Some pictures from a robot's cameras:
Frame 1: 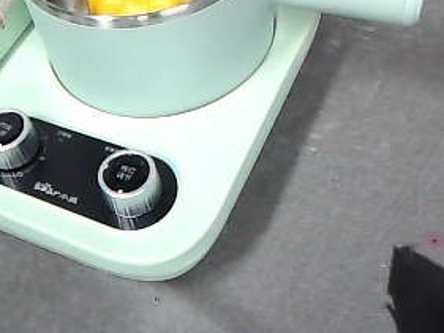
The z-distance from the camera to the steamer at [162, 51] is 0.390 m.
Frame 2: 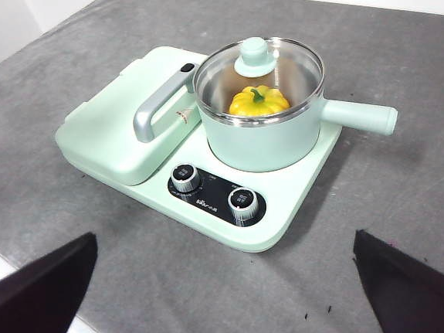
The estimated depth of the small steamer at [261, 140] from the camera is 0.394 m.
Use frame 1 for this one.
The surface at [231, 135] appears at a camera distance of 0.426 m.
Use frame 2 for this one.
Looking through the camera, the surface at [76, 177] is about 0.561 m away.
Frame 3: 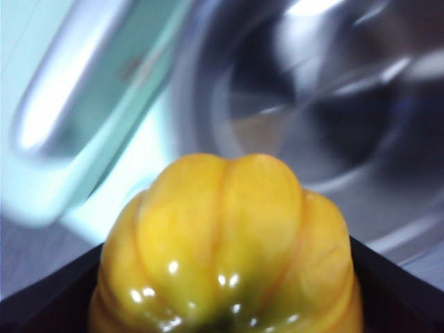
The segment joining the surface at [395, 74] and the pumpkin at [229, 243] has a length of 0.187 m.
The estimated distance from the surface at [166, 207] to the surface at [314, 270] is 0.040 m.
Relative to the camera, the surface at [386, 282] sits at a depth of 0.082 m.
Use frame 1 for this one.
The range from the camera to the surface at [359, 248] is 0.441 m.
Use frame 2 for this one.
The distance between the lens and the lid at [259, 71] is 0.397 m.
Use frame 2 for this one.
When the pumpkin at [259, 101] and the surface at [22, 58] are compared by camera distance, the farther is the surface at [22, 58].
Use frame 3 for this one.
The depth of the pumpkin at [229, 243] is 0.075 m.
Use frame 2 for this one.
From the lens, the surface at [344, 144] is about 0.517 m away.
